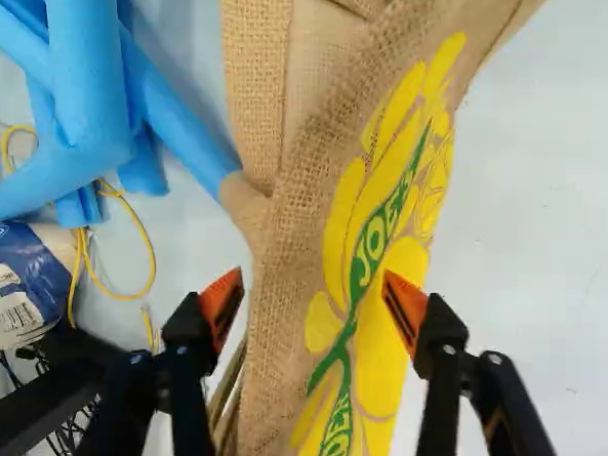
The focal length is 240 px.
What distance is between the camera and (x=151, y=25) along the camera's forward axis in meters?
0.400

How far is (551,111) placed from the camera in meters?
0.283

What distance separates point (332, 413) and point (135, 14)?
0.604 m

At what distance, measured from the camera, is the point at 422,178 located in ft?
0.701

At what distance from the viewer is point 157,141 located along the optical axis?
41.6 centimetres

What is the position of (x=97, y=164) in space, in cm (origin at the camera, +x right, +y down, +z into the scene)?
(-23.0, -7.1, 28.0)

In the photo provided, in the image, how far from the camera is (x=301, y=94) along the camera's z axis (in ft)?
0.299

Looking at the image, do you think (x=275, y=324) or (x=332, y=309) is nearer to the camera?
(x=275, y=324)

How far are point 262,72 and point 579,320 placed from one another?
1.575 feet

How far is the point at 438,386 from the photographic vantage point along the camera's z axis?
0.096 meters

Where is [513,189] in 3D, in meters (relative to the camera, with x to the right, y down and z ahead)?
(0.273, -0.051, 0.307)

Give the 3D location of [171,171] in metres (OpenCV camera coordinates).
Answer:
(-0.226, -0.097, 0.429)

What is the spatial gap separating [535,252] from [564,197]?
77mm

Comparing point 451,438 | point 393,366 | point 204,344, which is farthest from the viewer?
point 393,366

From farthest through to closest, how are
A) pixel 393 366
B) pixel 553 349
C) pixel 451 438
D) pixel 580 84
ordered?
pixel 553 349
pixel 580 84
pixel 393 366
pixel 451 438

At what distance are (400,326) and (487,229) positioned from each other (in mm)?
262

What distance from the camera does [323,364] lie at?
126 mm

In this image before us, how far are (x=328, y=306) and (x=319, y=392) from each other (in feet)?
0.160

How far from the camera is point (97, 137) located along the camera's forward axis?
0.260 m

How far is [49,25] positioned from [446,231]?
49.4 centimetres

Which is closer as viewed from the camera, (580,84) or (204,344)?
(204,344)

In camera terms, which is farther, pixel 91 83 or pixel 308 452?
pixel 91 83

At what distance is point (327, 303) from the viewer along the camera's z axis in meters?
0.123
